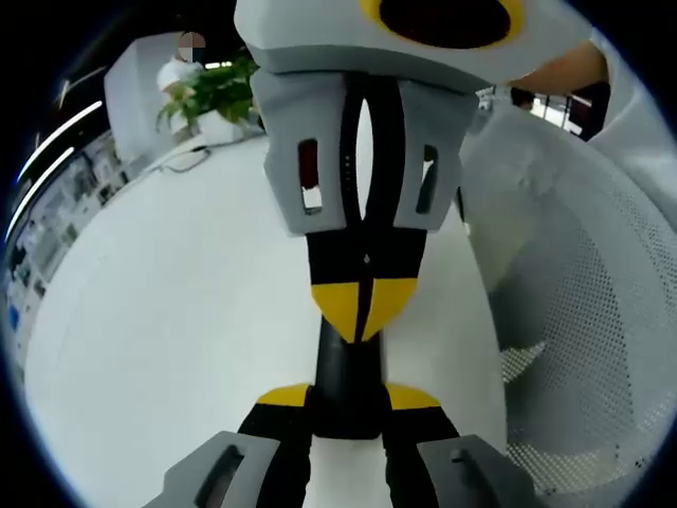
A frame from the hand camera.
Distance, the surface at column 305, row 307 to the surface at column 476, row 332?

About 13.0 cm

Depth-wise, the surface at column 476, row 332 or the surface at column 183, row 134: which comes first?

The surface at column 476, row 332

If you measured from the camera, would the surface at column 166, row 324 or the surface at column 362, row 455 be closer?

The surface at column 362, row 455

